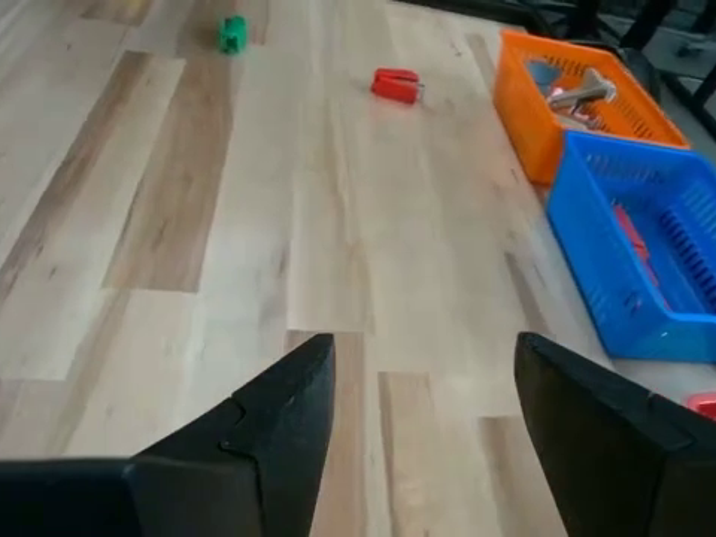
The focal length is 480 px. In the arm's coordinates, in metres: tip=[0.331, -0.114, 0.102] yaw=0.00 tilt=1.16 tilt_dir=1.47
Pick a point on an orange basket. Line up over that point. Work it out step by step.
Orange basket: pixel (634, 120)
Spot straight below the gripper: (350, 517)
Offset right in the picture ≈ 0.212 m
Offset up in the picture ≈ 0.305 m
Picture right, in the arm's axes = (cos(yaw), sin(yaw)) = (cos(0.00), sin(0.00)) = (1.000, 0.000)
Picture up, in the arm's axes = (-sin(yaw), cos(yaw)) = (0.000, 1.000)
Move = offset right * picture right + offset up * picture up = 0.212 * (1.000, 0.000) + 0.305 * (0.000, 1.000) = (0.212, 0.305) m
New position = tip + move = (0.331, -0.114) + (0.212, 0.305) = (0.543, 0.191) m
Length of the move = sqrt(0.212^2 + 0.305^2) = 0.371 m
Lined up already (within 0.02 m)? 0.371 >= 0.02, so no
